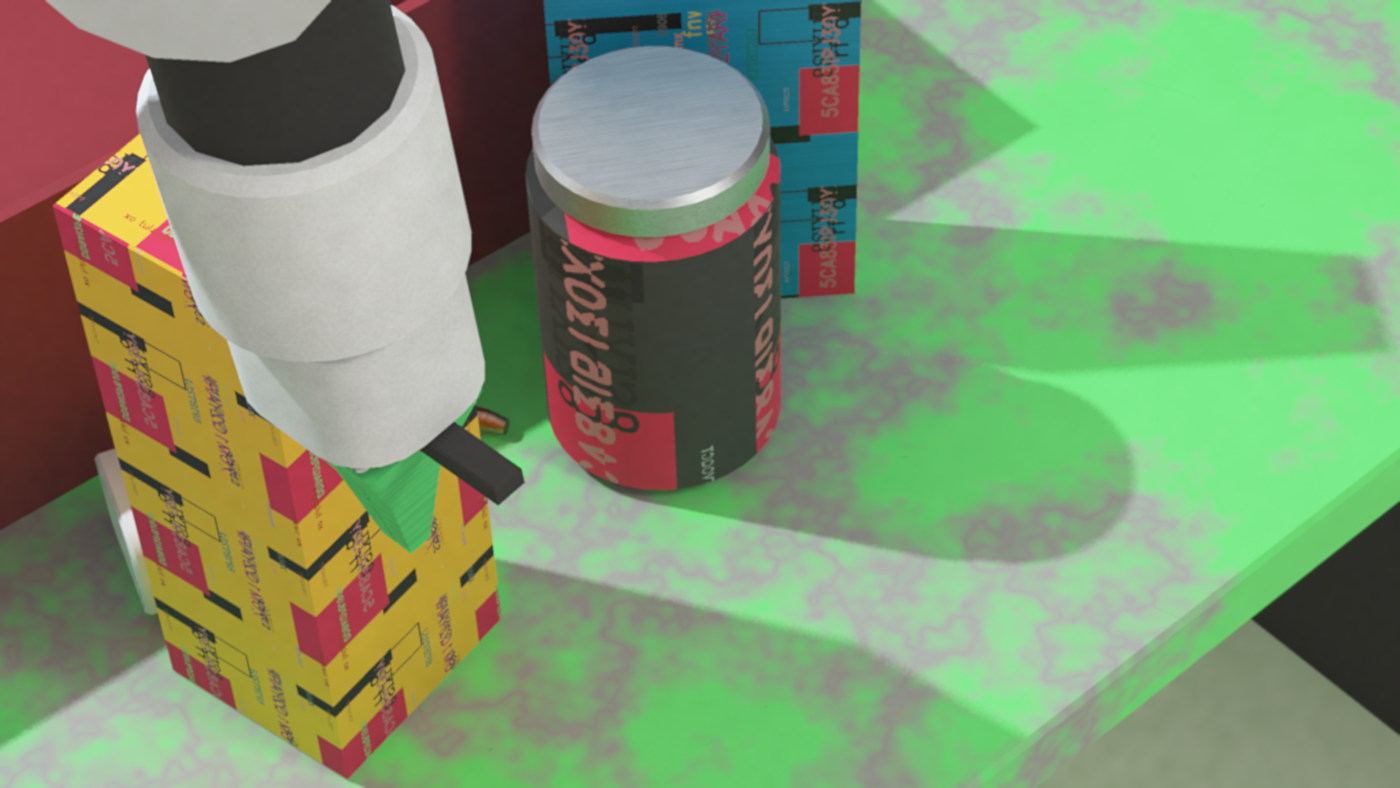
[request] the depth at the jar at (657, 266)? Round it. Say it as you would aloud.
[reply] Eighty-seven centimetres.
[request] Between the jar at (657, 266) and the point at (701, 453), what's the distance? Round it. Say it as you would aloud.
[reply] Nine centimetres.
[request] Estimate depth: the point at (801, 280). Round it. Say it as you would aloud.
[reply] One hundred centimetres.
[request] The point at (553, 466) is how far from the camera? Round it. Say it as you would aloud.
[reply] Ninety-six centimetres.
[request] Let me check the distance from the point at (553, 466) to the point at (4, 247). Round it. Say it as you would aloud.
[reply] Nineteen centimetres.
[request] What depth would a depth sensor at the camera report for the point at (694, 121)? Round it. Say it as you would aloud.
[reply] Eighty-eight centimetres.
